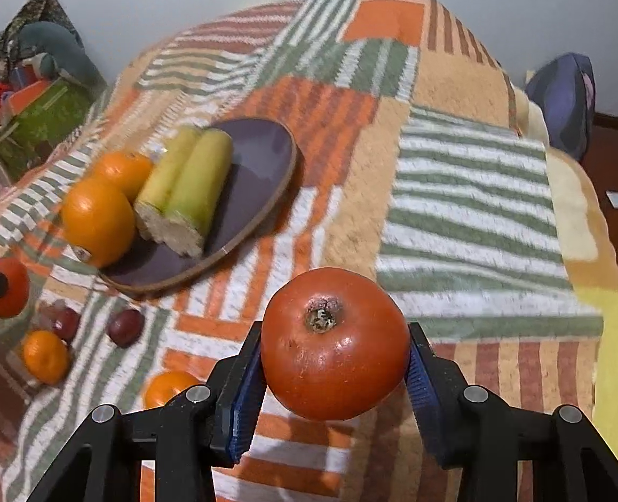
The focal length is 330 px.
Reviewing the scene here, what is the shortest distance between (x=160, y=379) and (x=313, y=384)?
0.320 feet

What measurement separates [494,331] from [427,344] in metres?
0.074

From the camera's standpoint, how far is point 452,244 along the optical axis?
0.184 meters

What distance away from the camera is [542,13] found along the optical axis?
0.785 meters

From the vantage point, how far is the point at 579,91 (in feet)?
2.594

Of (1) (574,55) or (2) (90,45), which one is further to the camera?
(2) (90,45)

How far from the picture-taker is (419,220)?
191mm

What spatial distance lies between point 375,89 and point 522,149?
0.179 metres

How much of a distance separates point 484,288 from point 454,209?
0.202 ft

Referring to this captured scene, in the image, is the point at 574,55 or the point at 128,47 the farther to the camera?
the point at 128,47

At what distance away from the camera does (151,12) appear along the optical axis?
3.276 ft

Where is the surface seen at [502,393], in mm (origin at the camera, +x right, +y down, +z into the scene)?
(92, 69, 128)

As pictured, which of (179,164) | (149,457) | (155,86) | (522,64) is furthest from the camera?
(522,64)

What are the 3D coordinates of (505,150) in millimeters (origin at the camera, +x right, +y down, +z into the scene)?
(157, -82, 222)

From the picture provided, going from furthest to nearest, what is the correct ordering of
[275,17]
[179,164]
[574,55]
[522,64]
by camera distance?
1. [522,64]
2. [574,55]
3. [275,17]
4. [179,164]

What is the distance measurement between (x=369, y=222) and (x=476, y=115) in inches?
9.26

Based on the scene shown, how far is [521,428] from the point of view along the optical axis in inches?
2.34

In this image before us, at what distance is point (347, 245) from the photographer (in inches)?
7.43

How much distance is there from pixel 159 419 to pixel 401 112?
343mm

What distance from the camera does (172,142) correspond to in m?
0.266

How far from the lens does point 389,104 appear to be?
326mm

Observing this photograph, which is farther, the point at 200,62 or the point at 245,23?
the point at 245,23

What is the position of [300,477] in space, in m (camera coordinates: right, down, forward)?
(-0.006, 0.100, 0.121)
